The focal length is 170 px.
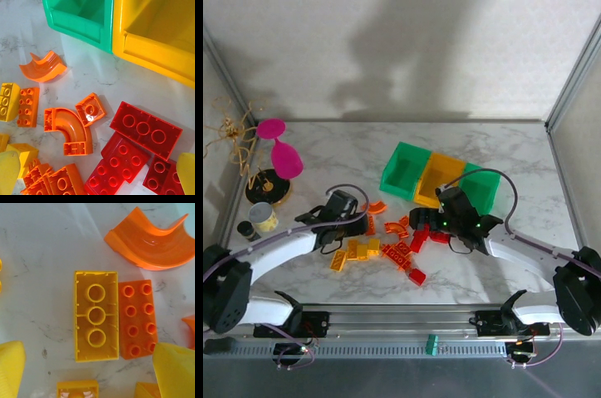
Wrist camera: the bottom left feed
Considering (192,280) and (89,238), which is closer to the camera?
(89,238)

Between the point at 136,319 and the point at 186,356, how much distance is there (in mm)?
66

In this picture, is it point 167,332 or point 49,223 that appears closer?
point 49,223

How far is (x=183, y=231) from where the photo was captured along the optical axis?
0.502ft

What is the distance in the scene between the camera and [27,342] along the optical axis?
0.133 metres

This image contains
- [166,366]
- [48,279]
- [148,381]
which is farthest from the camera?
[148,381]

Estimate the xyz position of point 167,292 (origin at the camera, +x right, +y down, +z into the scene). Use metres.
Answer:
(0.065, -0.008, 0.162)

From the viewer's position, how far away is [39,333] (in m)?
0.135

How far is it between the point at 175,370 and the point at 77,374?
0.089 meters

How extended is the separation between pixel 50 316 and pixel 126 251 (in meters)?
0.079

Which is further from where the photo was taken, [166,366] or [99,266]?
[99,266]

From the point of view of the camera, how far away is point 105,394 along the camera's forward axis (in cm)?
14.8

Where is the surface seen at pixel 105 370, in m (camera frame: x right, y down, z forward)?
(0.007, 0.059, 0.148)

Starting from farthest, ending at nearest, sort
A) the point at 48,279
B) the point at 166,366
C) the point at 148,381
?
the point at 148,381, the point at 48,279, the point at 166,366

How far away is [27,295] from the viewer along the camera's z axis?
13.3 cm

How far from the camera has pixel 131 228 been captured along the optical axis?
143 millimetres

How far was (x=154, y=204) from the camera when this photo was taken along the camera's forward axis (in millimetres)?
159

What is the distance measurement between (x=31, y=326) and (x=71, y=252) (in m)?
0.068

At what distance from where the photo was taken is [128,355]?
5.57 inches

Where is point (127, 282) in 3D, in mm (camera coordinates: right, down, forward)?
(24, -14, 141)

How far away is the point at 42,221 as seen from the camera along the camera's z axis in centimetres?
13.5

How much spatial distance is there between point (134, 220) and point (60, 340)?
4.54 inches

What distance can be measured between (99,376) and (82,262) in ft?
0.317
